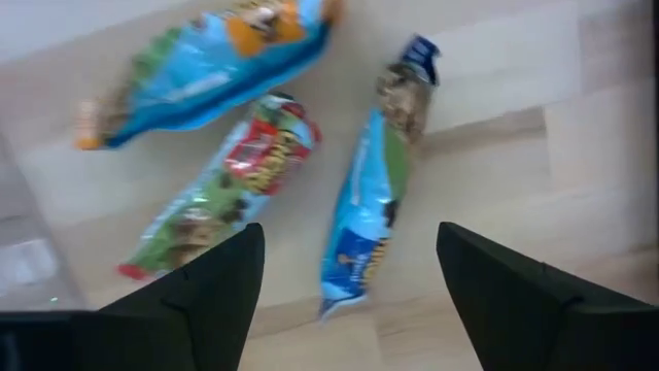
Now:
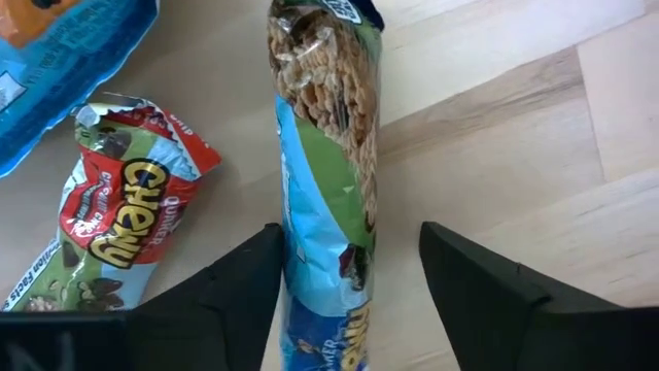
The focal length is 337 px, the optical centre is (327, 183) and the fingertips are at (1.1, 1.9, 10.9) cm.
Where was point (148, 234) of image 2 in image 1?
[276, 176]
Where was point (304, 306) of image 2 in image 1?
[352, 232]
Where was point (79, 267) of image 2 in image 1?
[230, 190]
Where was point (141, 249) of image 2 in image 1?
[271, 185]
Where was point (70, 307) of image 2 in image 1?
[215, 215]
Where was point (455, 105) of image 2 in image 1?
[467, 129]
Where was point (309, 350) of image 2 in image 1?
[344, 262]
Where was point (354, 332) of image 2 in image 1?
[378, 253]
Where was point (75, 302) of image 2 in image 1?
[220, 213]
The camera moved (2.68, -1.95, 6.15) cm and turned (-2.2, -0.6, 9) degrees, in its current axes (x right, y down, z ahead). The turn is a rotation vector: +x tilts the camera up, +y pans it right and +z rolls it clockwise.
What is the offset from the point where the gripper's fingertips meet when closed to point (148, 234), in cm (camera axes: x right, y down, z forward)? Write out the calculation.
Same point in image 1: (276, 176)
Lens distortion: small
Corrected for the turn = (276, 176) rotated by (2.2, 0.6, -9) degrees = (278, 171)
Disparity in x = 278 − 148 = 130 px
Pixels from centre = 278 − 327 = -49 px
Depth = (focal length × move right − pixels from centre × move ahead) / disparity = (337 × 2.68 − (-49) × 6.15) / 130 = (903.16 − (-301.35)) / 130 = 1204.51 / 130 = 9.3 cm
Right of the camera = (x − centre x) × depth / focal length = (148 − 327) × 9.3 / 337 = -4.9 cm
Down from the camera = (y − centre y) × depth / focal length = (234 − 183) × 9.3 / 337 = 1.4 cm
From the fingertips = (right, down, depth) − fingertips = (-4.9, 1.4, 9.3) − (1.1, 1.9, 10.9) = (-6.0, -0.5, -1.6) cm
Between the fingers? no
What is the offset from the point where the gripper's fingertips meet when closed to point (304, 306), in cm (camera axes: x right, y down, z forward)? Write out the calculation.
Same point in image 1: (352, 232)
Lens distortion: small
Corrected for the turn = (352, 232) rotated by (2.2, 0.6, -9) degrees = (362, 214)
Disparity in y = 214 − 306 = -92 px
Pixels from centre = 214 − 183 = 31 px
Depth = (focal length × move down − pixels from centre × move ahead) / disparity = (337 × (-1.95) − 31 × 6.15) / (-92) = (-657.15 − 190.65) / (-92) = -847.8 / (-92) = 9.2 cm
Right of the camera = (x − centre x) × depth / focal length = (304 − 327) × 9.2 / 337 = -0.6 cm
Down from the camera = (y − centre y) × depth / focal length = (306 − 183) × 9.2 / 337 = 3.4 cm
From the fingertips = (right, down, depth) − fingertips = (-0.6, 3.4, 9.2) − (1.1, 1.9, 10.9) = (-1.7, 1.5, -1.7) cm
Between the fingers? yes
